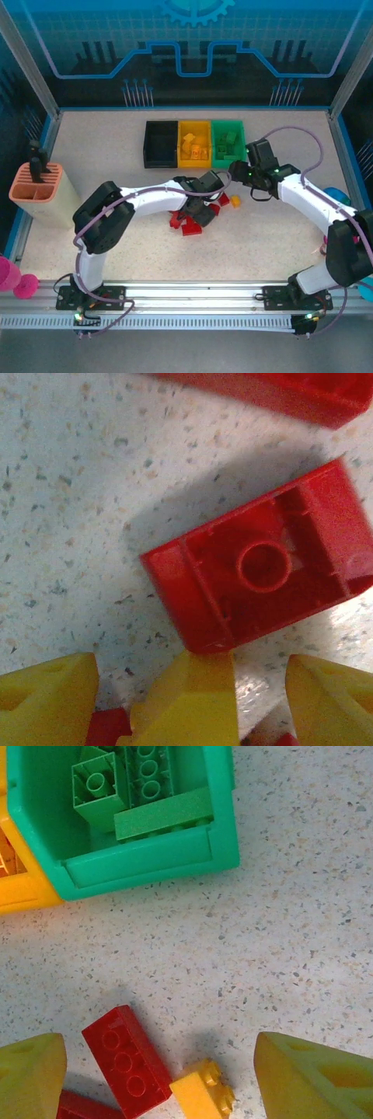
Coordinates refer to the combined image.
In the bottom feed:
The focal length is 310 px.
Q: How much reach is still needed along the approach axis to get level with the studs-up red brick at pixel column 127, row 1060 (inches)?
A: about 2.8 inches
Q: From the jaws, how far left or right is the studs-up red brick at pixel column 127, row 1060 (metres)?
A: left 0.020 metres
